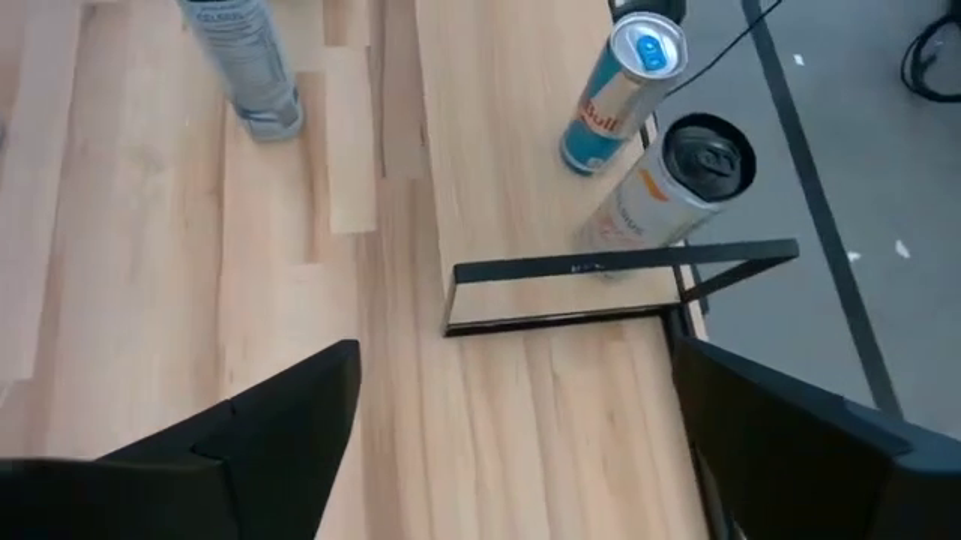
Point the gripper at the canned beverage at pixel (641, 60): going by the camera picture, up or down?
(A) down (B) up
B
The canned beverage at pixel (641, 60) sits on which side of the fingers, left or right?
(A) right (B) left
A
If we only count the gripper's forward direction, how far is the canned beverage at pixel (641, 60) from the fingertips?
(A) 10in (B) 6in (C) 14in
A
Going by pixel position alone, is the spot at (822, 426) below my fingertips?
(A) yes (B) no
A
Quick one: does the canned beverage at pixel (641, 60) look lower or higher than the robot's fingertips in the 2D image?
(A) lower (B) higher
B
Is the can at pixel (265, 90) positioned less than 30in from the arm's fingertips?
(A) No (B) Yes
B
